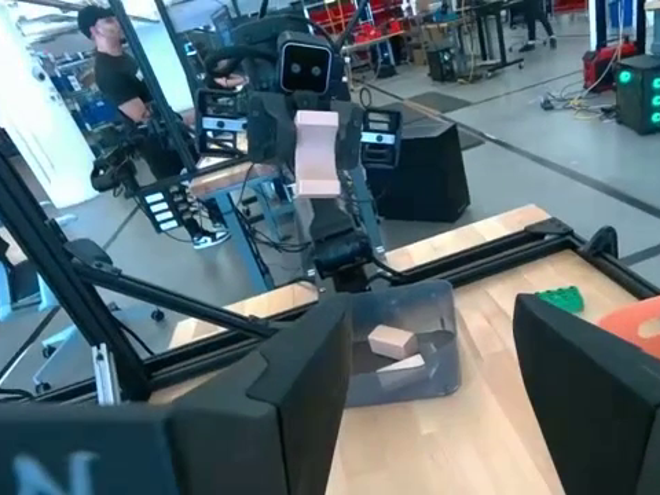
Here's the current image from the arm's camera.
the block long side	7.4 cm.
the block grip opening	3.6 cm.
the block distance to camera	39.1 cm.
